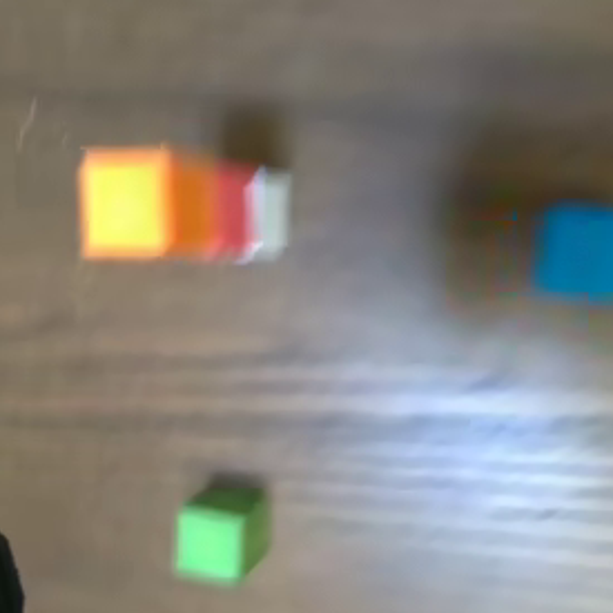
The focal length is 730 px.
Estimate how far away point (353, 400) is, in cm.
26.6
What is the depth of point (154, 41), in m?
0.27
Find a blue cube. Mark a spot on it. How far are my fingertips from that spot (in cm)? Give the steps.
Where the fingertips would meet: pixel (373, 568), depth ≈ 9.9 cm
Blue cube: pixel (585, 253), depth ≈ 21.1 cm
Ahead = object depth - fingertip depth = 21.1 - 9.9 = 11.2 cm
Right of the fingertips ≈ 6.2 cm
Down from the fingertips ≈ -5.7 cm
Total distance = sqrt(ahead^2 + right^2 + down^2) = sqrt(11.2^2 + 6.2^2 + (-5.7)^2) = 14.0 cm
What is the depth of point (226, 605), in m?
0.29
